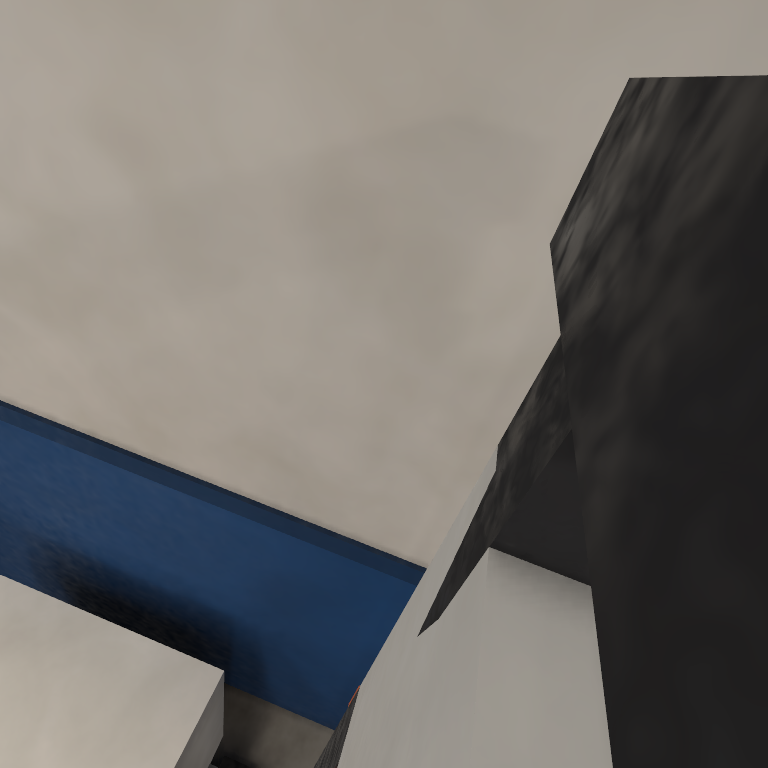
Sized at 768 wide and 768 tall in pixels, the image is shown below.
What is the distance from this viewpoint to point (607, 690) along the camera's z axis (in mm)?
99

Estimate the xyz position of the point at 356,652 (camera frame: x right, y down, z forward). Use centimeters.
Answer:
(-12.4, 121.4, 197.5)

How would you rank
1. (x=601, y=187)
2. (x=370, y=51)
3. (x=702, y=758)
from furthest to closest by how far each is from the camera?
(x=370, y=51)
(x=601, y=187)
(x=702, y=758)

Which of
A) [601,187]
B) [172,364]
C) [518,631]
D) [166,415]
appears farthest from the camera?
[166,415]

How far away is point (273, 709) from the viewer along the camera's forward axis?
2.665m

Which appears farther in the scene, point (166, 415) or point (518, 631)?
point (166, 415)

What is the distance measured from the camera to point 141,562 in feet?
6.731

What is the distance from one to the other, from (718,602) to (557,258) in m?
0.284

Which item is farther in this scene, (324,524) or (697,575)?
(324,524)

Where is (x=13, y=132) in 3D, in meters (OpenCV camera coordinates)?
(-0.824, -0.560, 0.972)

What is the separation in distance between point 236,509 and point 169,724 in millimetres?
910

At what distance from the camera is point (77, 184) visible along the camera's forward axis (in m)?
1.002

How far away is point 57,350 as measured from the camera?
4.435ft

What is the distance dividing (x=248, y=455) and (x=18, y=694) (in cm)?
134.1

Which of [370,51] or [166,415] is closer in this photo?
[370,51]

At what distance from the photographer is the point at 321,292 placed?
0.990 meters

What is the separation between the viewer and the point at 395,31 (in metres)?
0.692

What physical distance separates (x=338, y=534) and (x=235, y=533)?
45.8 centimetres

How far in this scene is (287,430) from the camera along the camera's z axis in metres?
1.276

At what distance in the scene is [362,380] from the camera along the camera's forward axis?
1.099 meters

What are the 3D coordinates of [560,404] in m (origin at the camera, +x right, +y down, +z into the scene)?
(0.119, 0.014, 0.294)

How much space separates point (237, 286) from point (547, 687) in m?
0.987

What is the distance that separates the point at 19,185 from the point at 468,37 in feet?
3.520
